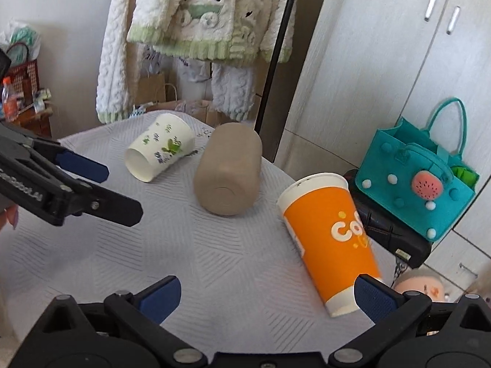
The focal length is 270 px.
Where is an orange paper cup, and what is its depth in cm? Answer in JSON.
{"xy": [319, 213], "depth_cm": 26.2}
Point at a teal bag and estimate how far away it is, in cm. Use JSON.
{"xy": [424, 185], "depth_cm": 55.2}
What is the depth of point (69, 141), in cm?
31.6
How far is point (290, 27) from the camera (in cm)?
71.9
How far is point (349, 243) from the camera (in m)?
0.24
